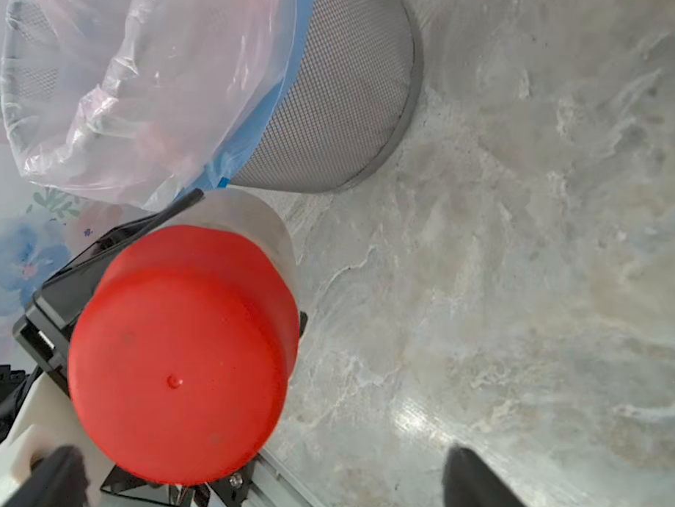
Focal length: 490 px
Say the depth of the red lid. [centimeters]
13 cm
Width across the red lid, please. [centimeters]
6 cm
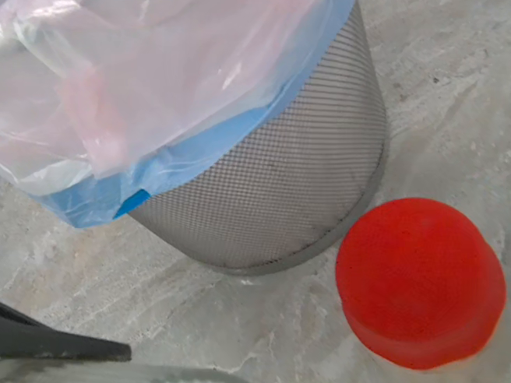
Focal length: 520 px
Say the depth of the red lid. [centimeters]
23 cm
